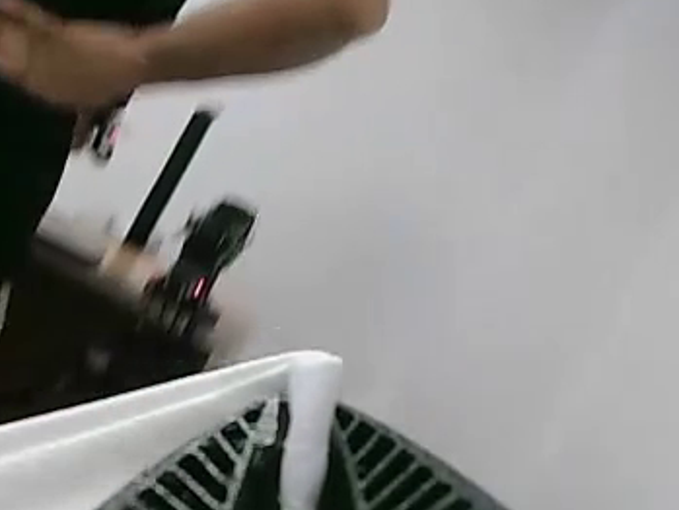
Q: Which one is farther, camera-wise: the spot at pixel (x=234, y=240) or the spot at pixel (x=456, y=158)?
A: The spot at pixel (x=456, y=158)
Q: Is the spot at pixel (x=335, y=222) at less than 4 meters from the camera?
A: Yes
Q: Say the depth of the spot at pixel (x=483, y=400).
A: 1.43 meters
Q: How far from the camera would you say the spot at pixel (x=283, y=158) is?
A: 1.93 meters
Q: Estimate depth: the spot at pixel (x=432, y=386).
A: 1.63 meters
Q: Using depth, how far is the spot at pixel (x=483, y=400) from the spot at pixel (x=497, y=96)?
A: 0.81 meters
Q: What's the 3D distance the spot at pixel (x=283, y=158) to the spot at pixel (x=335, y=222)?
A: 0.18 meters
